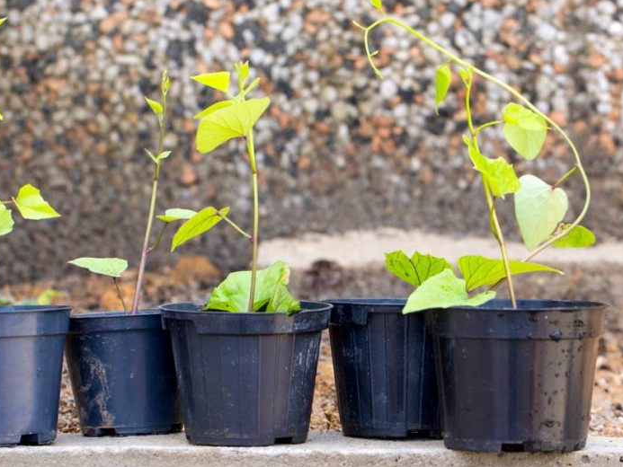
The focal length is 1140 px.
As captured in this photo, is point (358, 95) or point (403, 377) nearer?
point (403, 377)

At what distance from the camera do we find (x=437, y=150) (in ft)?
13.3

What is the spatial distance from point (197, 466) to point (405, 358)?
17.3 inches

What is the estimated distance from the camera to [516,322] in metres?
1.95

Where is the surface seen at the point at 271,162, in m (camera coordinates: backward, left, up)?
(-4.08, 0.14, 0.26)

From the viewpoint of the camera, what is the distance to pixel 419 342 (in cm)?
216

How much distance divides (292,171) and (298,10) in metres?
0.59

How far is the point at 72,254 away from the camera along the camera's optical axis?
4.22 m

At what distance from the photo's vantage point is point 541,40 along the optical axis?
405 centimetres

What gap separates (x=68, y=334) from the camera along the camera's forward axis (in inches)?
87.8

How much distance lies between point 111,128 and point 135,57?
0.27m

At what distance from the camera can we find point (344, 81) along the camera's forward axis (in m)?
4.08

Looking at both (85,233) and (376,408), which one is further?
(85,233)

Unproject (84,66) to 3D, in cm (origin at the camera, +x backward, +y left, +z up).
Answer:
(-415, 83, 61)

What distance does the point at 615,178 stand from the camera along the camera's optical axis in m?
4.01

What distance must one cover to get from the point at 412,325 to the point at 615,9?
2.30 meters

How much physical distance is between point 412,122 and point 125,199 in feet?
3.51

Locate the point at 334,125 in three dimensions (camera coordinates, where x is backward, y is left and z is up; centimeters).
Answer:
(-408, -8, 39)

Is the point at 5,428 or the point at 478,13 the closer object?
the point at 5,428

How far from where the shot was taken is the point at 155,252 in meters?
4.20

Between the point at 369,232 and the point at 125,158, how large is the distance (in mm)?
928
